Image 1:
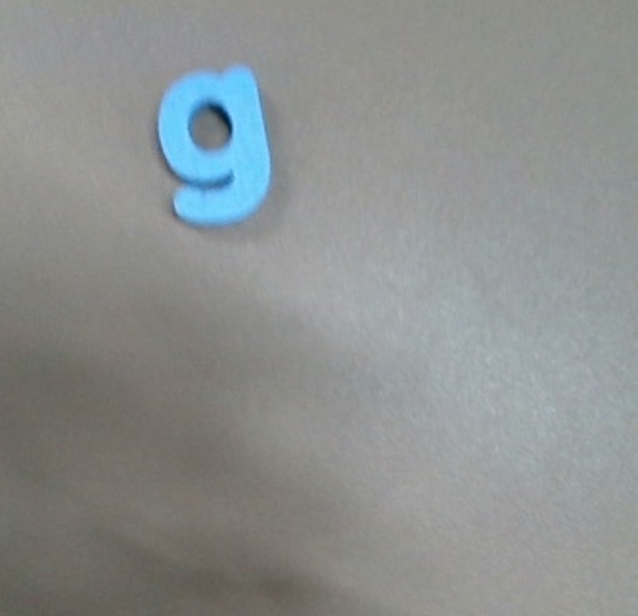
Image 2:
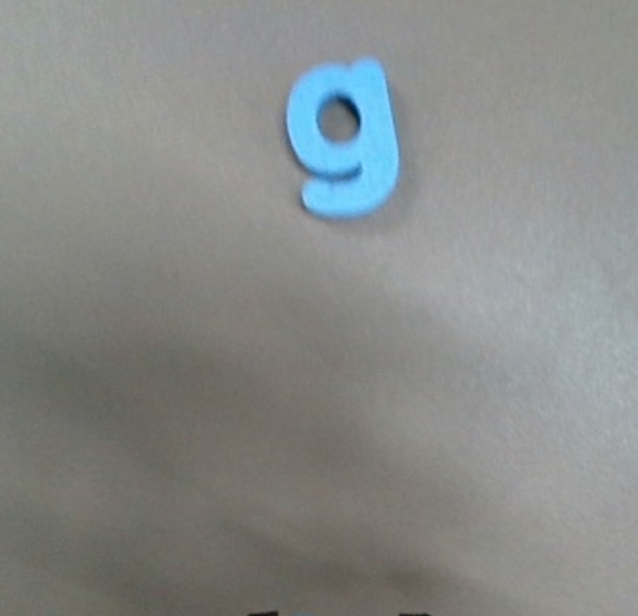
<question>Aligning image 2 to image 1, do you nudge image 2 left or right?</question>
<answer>Left.</answer>
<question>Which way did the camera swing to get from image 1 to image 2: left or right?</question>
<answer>Left.</answer>
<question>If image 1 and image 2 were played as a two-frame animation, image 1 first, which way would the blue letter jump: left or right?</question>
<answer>Right.</answer>
